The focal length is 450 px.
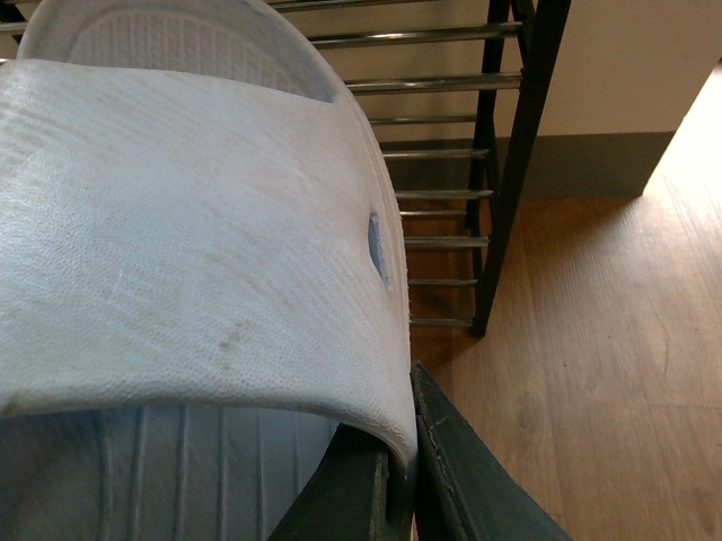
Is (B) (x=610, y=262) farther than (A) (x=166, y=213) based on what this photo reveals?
Yes

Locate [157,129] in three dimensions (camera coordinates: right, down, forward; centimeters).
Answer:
(-3.2, -2.3, 7.0)

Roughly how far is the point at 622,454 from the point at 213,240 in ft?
1.919

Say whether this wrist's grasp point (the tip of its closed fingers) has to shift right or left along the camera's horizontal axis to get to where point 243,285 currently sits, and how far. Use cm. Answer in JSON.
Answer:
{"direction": "left", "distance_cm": 2.4}

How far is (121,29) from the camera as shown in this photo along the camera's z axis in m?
0.112

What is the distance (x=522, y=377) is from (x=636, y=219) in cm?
32.5

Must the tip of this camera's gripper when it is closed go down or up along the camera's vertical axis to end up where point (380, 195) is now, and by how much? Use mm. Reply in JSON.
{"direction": "up", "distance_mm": 41}

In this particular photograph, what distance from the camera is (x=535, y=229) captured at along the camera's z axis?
685 millimetres

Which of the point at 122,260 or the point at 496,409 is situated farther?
the point at 496,409

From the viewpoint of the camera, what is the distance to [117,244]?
2.41 inches

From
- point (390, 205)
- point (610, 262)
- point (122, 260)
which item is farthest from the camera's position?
point (610, 262)

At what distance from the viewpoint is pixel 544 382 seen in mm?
558

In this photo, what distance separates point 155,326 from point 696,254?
76.9cm

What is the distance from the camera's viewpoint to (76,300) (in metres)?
0.057

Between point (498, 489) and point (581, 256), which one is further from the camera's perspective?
point (581, 256)

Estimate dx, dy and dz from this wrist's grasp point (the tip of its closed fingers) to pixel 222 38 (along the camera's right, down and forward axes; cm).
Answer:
(-4.3, -8.3, 1.3)

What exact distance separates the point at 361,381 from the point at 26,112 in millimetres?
65

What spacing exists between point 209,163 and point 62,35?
2.98 inches

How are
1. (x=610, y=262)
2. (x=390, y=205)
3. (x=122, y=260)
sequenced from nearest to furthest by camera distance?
(x=122, y=260) < (x=390, y=205) < (x=610, y=262)

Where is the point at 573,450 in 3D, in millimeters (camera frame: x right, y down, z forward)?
(245, 201, 514)

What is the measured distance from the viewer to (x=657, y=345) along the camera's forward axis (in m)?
0.570

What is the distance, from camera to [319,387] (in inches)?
2.43

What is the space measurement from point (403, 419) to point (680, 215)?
778mm

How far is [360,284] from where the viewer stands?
73 millimetres

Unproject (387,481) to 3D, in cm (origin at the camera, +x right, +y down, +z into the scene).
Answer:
(0.4, 3.3, 7.1)

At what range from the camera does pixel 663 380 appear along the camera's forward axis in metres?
0.545

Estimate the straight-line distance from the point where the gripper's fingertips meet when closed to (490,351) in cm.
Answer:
52.0
